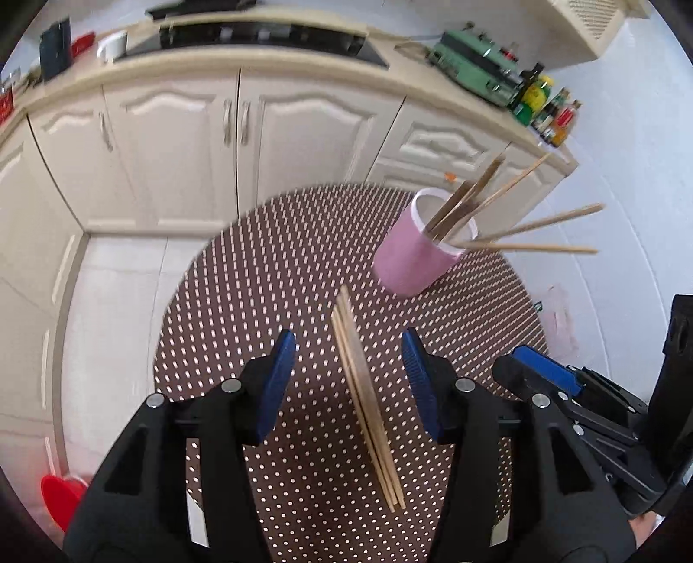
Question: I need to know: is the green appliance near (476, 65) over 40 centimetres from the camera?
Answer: Yes

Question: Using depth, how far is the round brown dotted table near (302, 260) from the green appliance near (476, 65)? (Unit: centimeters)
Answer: Roughly 81 centimetres

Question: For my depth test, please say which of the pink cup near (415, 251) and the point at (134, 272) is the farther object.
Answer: The point at (134, 272)

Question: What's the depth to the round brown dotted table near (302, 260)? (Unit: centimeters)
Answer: Roughly 31 centimetres

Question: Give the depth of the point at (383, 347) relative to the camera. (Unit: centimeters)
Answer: Roughly 29 centimetres

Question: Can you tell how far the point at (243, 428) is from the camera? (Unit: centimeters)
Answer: Roughly 6 centimetres

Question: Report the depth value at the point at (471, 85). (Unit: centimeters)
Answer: Roughly 63 centimetres

